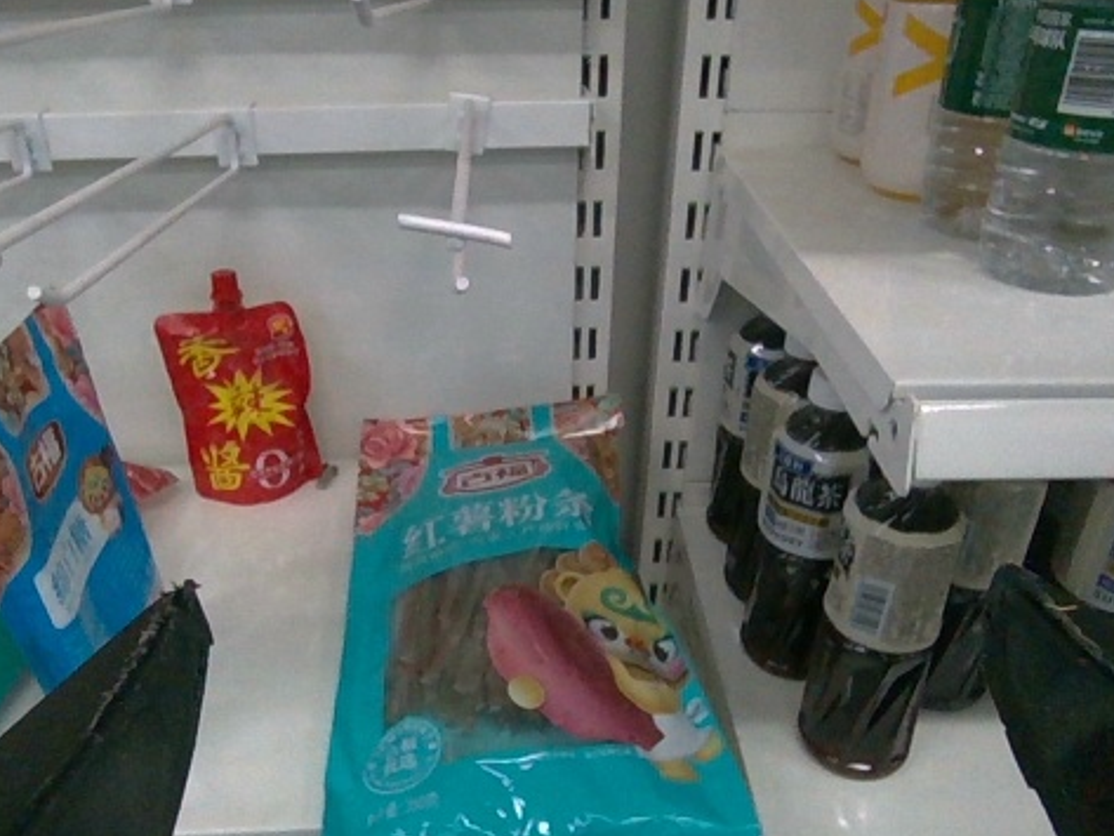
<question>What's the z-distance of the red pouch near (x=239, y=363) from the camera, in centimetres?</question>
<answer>About 65.6cm from the camera.</answer>
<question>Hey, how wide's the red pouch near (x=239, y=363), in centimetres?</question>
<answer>Maybe 9.1cm.</answer>
